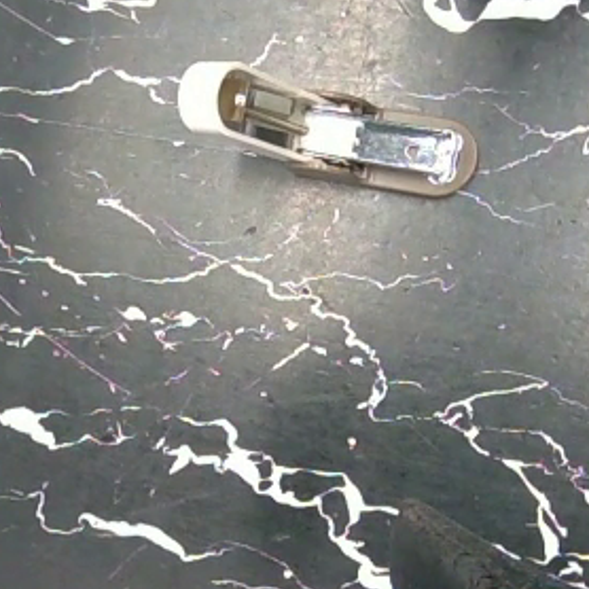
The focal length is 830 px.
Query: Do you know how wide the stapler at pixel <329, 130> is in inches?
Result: Approximately 1.2 inches
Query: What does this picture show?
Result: A beige and white stapler lies opened out on a dark grey surface with white marble-like veins, with a dark object poking in at the bottom edge.
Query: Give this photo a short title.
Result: Open stapler on dark marbled surface
